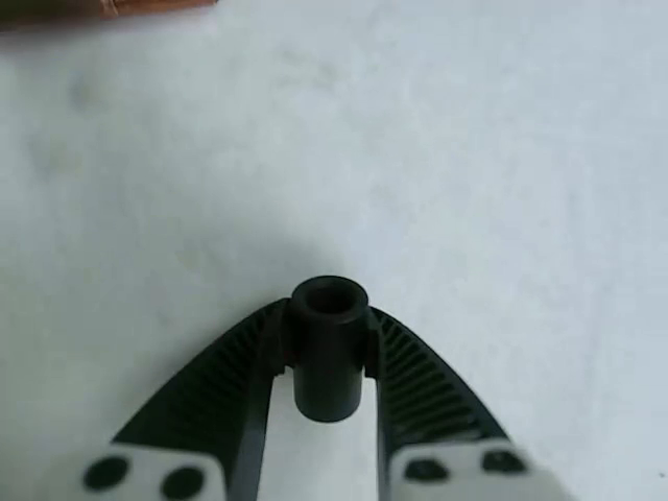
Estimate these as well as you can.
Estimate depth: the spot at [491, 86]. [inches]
5.6
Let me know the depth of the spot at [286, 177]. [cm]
13.5
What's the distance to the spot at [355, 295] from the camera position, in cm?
12.2
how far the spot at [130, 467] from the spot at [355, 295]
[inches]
2.5
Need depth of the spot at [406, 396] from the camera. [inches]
3.7
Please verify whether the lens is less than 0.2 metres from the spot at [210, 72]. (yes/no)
Yes.
